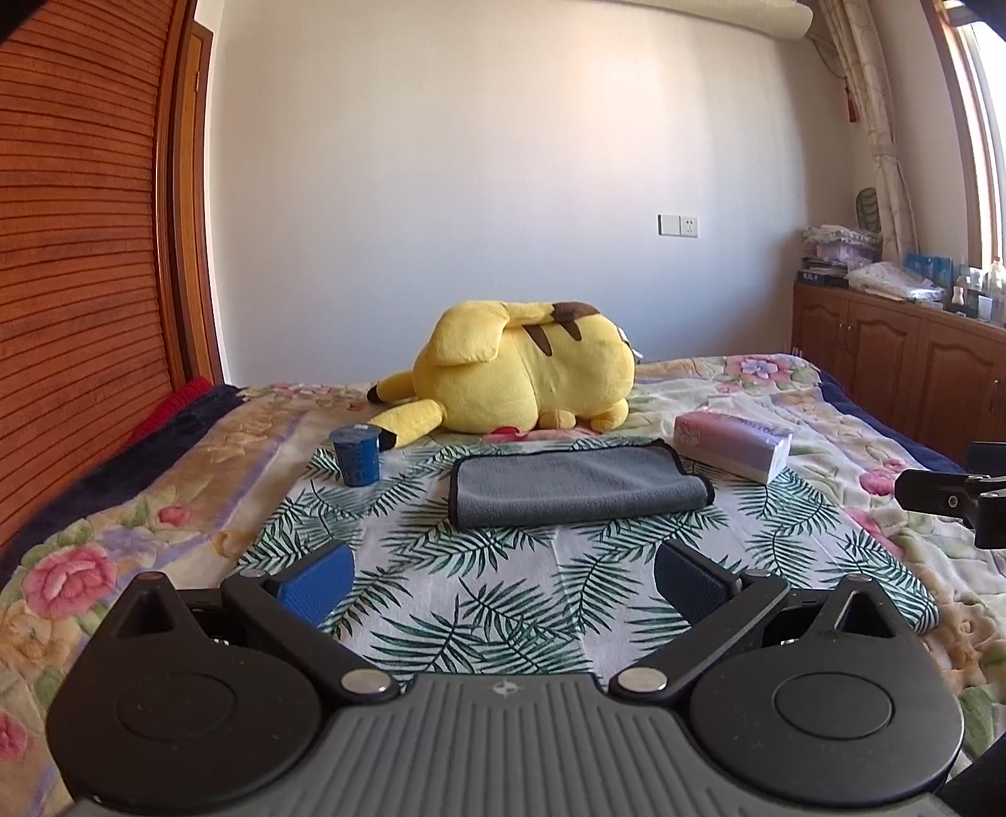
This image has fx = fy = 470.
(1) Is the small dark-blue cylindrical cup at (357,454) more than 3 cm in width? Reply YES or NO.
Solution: YES
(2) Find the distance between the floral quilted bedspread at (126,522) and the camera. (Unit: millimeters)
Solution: 405 mm
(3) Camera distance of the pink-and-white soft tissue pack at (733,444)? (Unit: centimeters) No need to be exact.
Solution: 54 cm
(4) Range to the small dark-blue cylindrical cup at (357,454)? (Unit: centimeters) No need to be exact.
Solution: 53 cm
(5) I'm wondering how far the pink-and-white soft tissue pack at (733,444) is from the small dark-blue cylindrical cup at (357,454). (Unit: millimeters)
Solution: 460 mm
